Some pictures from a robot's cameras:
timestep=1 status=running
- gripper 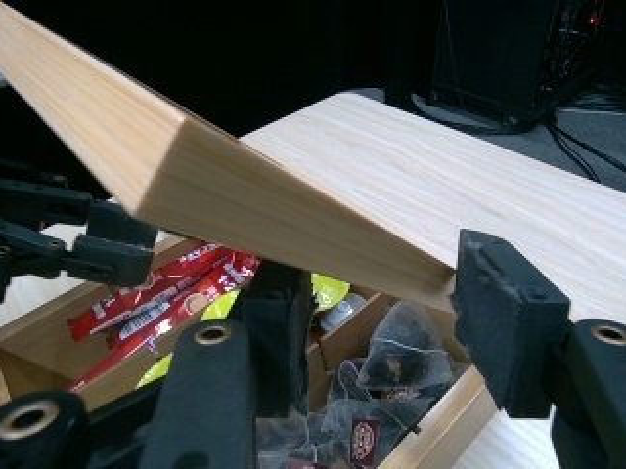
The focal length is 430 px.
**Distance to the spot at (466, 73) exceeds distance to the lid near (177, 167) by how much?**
1.566 metres

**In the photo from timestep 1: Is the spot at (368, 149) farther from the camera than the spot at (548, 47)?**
no

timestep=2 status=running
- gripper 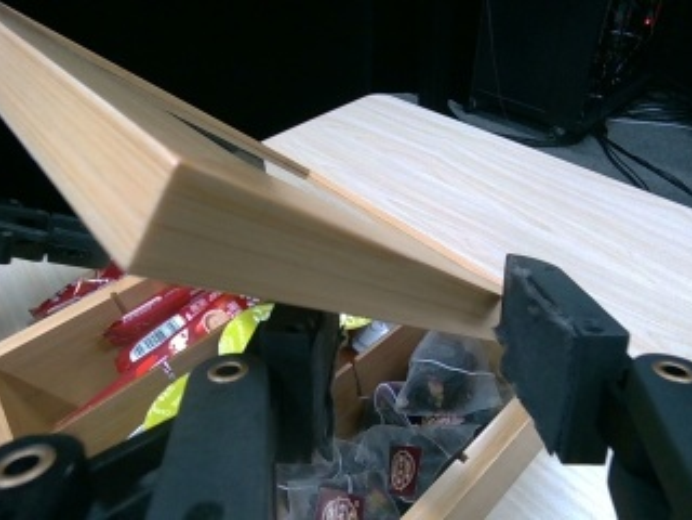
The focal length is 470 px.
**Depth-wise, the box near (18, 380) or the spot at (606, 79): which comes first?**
the box near (18, 380)

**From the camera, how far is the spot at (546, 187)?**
0.454 metres

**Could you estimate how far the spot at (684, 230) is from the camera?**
0.390 metres

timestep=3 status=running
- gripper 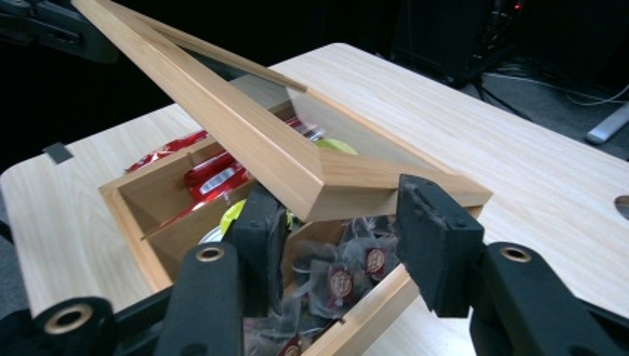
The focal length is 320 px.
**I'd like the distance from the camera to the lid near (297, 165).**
0.082 metres

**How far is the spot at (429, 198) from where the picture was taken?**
0.085 metres

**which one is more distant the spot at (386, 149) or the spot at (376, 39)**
the spot at (376, 39)

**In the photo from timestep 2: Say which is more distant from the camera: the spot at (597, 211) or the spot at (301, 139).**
the spot at (301, 139)

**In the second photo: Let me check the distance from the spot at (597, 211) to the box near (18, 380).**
0.456 metres

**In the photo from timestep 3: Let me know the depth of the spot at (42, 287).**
0.291 metres

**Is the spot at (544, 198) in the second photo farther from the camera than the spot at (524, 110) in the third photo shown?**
no

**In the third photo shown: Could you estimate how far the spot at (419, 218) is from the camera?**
0.083 metres

